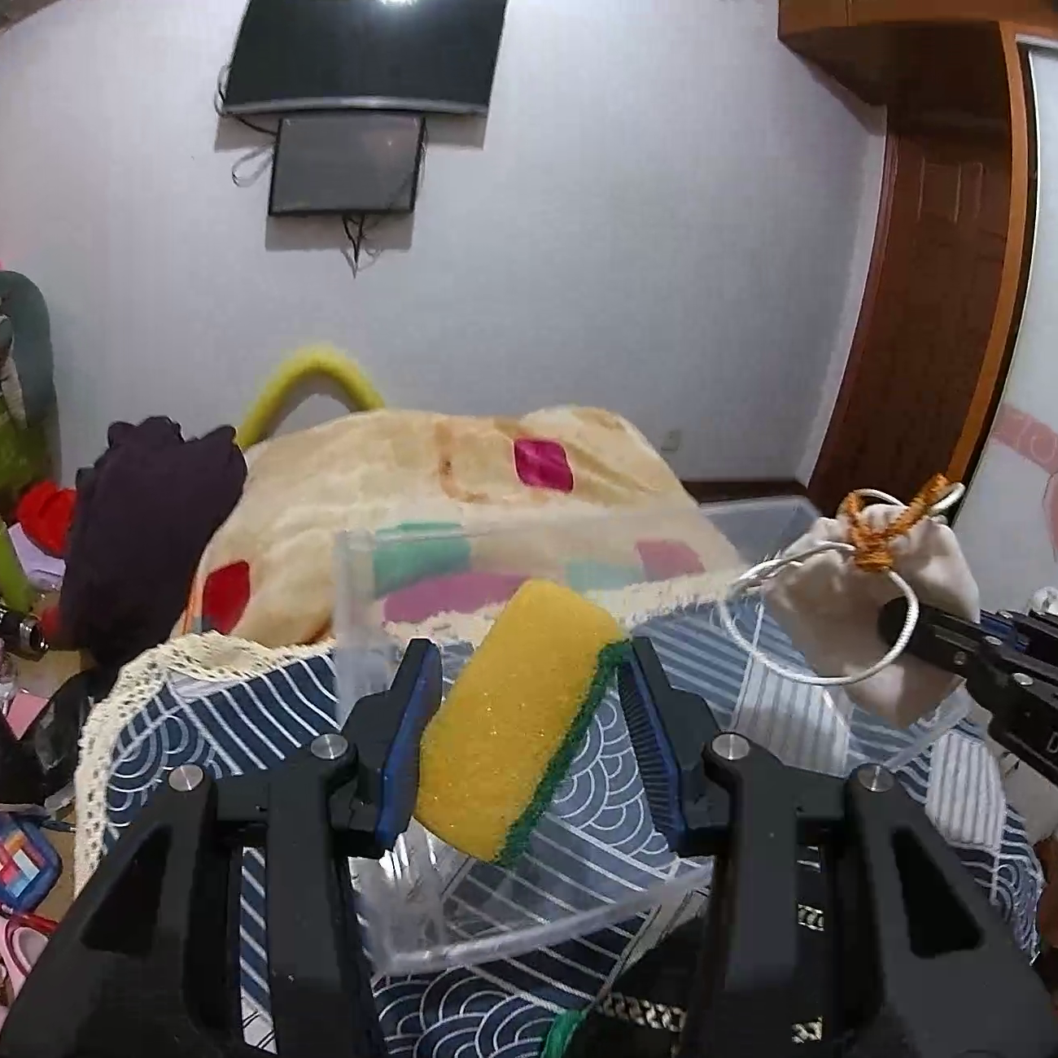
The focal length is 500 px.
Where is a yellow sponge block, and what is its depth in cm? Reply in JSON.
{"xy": [506, 732], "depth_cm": 10.5}
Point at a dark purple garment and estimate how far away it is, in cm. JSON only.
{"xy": [158, 494], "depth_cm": 52.8}
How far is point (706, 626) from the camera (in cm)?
27.9
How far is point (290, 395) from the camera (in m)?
1.31
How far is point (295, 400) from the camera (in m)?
1.32
